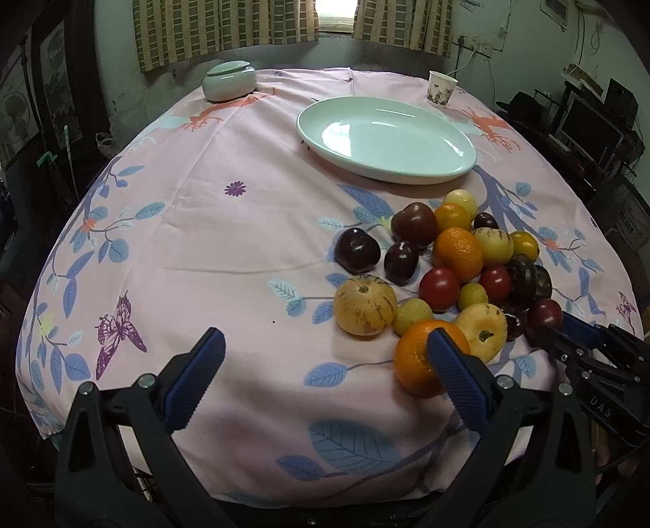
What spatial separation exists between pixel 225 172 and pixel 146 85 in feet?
4.420

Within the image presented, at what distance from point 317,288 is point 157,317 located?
13.0cm

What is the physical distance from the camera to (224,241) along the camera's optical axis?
0.214 metres

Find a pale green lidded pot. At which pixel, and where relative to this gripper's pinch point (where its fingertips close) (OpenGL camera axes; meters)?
(230, 80), offset (-0.216, 0.440, -0.304)

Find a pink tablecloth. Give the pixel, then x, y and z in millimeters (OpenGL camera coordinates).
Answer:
(244, 244), at (-71, 12, -212)

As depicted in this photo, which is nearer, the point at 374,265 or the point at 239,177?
the point at 374,265

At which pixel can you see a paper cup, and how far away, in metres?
(442, 88), 0.431 metres

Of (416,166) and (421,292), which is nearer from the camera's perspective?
(421,292)

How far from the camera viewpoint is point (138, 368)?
0.127m

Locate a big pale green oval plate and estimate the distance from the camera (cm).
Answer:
[386,140], 32.8 cm

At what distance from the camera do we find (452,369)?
0.272 feet

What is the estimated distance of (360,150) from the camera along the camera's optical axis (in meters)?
0.305

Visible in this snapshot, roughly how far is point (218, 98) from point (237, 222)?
44.7 centimetres

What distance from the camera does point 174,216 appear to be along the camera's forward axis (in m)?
0.232

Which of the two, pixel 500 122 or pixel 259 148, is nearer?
pixel 259 148

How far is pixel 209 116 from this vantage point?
1.348 ft

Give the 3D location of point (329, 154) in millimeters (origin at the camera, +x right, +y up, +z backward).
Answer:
(5, 110, -250)

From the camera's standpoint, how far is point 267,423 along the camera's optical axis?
118 millimetres

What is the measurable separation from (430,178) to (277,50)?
1.166 meters

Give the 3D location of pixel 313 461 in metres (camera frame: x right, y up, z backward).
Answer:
(-0.006, -0.112, -0.104)

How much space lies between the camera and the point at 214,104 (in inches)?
18.40
